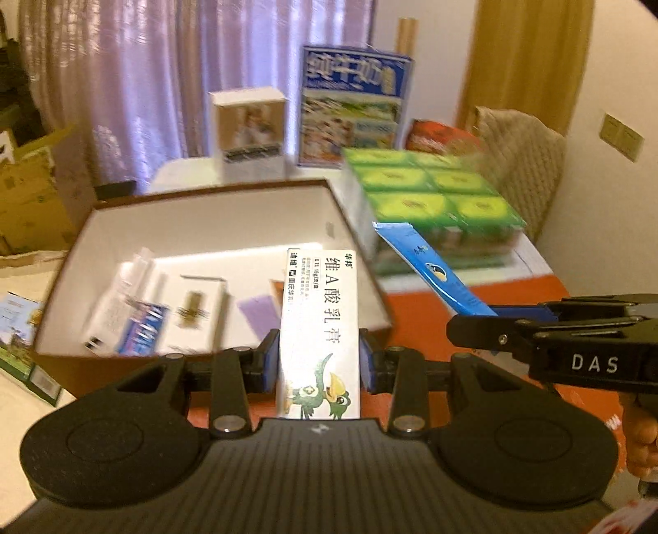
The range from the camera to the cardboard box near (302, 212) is 17 inches.
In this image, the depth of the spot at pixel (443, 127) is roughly 26 inches.
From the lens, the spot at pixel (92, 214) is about 13 inches away.
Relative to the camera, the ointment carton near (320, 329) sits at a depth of 6 inches.
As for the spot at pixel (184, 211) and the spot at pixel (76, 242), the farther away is the spot at pixel (184, 211).
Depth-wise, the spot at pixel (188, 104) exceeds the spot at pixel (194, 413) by 37 inches.
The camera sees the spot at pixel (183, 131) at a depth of 53 inches.
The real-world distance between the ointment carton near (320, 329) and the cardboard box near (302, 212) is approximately 12 inches.
